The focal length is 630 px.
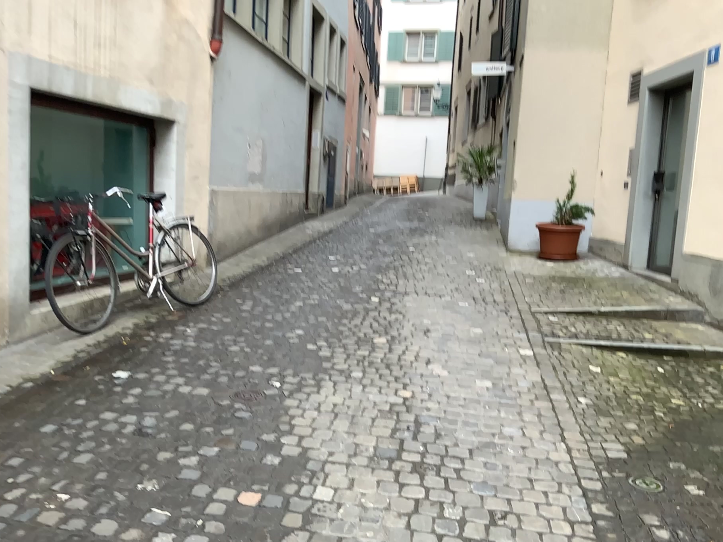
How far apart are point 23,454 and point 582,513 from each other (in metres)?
2.32

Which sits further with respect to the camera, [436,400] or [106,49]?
[106,49]

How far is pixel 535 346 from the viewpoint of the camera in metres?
4.60

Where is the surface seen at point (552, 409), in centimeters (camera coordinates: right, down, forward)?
(105, 76, 351)

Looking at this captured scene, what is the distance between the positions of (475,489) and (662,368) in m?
2.43

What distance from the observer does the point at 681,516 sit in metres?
2.52

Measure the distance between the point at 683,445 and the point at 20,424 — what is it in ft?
10.6

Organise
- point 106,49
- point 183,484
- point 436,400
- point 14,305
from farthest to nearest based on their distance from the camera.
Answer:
point 106,49
point 14,305
point 436,400
point 183,484

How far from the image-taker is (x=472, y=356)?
4315mm

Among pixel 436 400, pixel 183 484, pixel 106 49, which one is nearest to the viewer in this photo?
pixel 183 484

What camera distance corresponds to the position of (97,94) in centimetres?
452

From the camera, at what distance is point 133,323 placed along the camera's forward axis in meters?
4.61

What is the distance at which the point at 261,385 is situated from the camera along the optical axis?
3593 millimetres

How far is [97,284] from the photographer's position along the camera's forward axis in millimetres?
4446

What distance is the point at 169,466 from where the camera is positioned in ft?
8.72

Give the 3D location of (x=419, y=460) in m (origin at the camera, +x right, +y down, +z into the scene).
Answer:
(0.26, 0.84, 2.84)

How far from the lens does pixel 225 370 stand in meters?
3.79

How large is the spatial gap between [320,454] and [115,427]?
989 millimetres

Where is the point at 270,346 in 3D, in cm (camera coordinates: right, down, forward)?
(-62, 52, 429)

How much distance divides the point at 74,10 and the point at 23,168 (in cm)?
120

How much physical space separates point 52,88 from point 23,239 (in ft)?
3.41

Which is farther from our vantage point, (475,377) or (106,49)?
(106,49)
